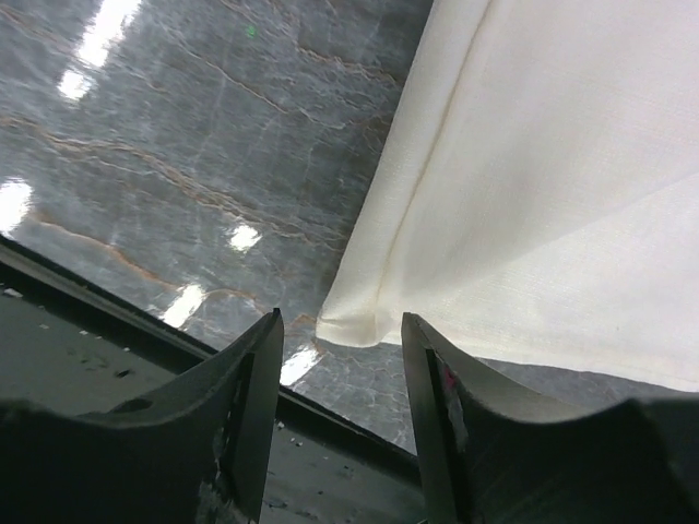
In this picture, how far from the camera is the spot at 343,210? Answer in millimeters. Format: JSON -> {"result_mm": 159}
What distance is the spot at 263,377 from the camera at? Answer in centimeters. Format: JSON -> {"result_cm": 11.1}
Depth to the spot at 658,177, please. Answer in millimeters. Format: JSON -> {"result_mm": 161}
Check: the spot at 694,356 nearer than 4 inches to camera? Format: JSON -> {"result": false}
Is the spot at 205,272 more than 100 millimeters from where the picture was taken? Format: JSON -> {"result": true}
